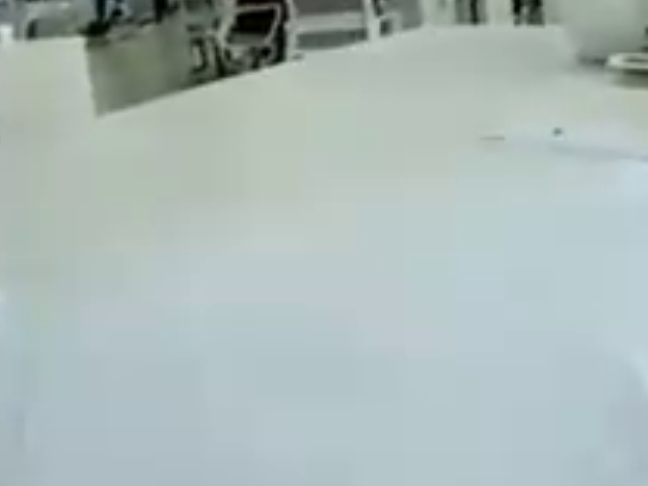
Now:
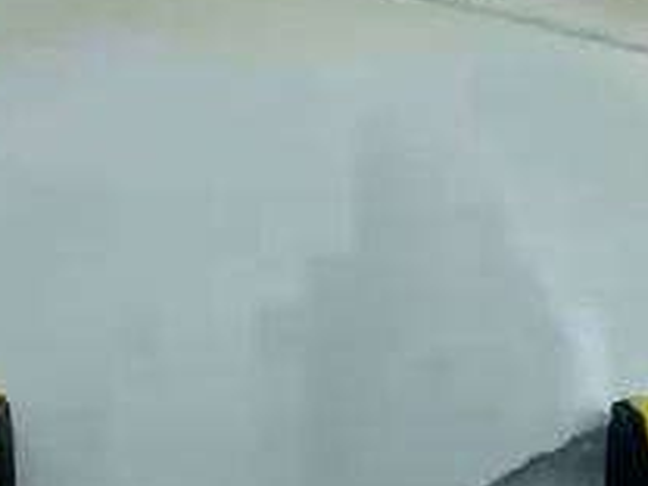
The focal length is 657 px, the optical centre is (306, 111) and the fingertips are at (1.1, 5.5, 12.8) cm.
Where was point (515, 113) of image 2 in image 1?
[594, 234]
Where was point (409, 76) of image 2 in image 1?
[506, 214]
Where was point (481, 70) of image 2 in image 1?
[563, 201]
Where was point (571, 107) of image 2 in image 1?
[639, 222]
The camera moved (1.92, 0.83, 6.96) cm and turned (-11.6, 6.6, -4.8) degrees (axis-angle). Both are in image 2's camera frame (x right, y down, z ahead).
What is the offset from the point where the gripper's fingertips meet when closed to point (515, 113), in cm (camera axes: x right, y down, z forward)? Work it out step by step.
Match in image 1: (594, 234)
Lens distortion: too large to triangulate
Depth by eye ~ 25.3 cm
Right of the camera ~ 8.3 cm
Down from the camera ~ 0.1 cm
From the fingertips = (right, down, depth) - fingertips = (8.3, 0.1, 25.3) - (1.1, 5.5, 12.8) = (7.2, -5.4, 12.5) cm
Between the fingers? no
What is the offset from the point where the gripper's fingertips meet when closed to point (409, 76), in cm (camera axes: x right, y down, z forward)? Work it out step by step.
Match in image 1: (506, 214)
Lens distortion: too large to triangulate
Depth by eye ~ 28.7 cm
Right of the camera = (x - centre x) * depth / focal length = (409 - 306) * 28.7 / 657 = 4.5 cm
Down from the camera = (y - centre y) * depth / focal length = (76 - 111) * 28.7 / 657 = -1.5 cm
From the fingertips = (right, down, depth) - fingertips = (4.5, -1.5, 28.7) - (1.1, 5.5, 12.8) = (3.4, -7.0, 15.9) cm
Between the fingers? no
